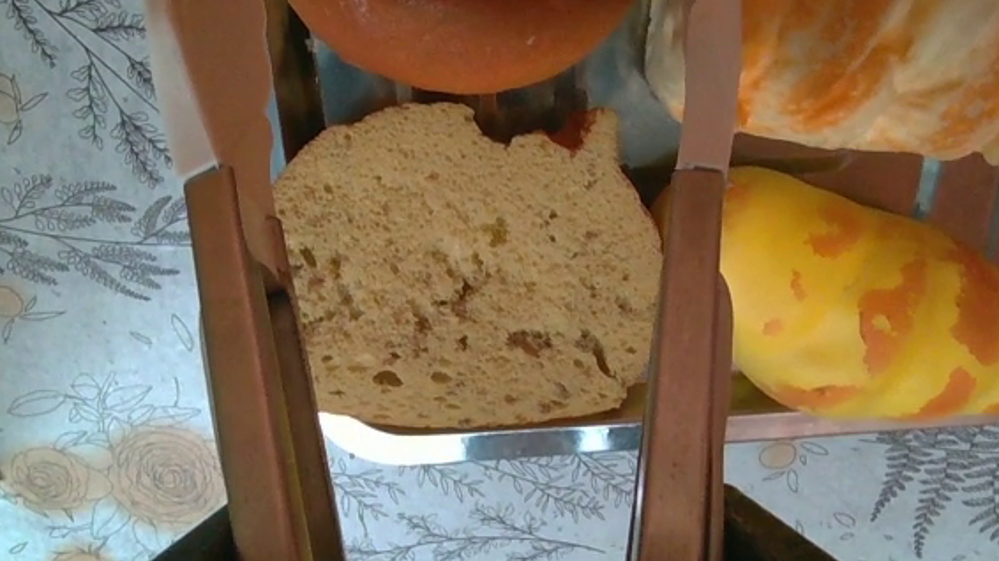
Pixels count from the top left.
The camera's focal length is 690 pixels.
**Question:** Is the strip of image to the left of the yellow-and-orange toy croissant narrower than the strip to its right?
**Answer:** no

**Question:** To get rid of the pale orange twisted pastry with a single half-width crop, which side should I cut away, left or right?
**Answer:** right

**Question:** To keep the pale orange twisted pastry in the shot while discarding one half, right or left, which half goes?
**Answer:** left

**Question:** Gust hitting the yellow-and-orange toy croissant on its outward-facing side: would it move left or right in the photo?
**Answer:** left

